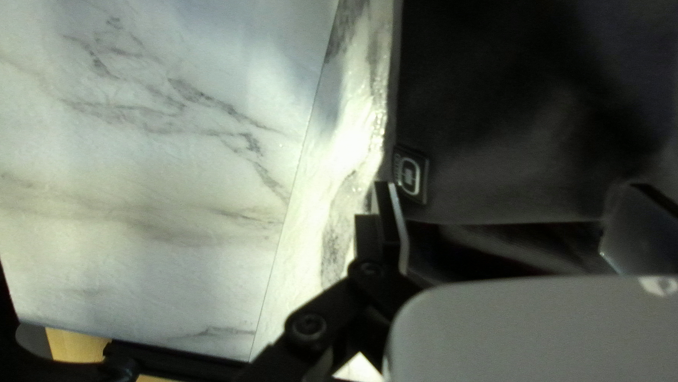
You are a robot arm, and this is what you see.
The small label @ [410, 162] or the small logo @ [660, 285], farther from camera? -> small label
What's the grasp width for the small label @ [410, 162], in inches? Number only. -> 0.6
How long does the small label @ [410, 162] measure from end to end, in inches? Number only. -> 0.8
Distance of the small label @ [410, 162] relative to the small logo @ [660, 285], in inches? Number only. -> 3.9
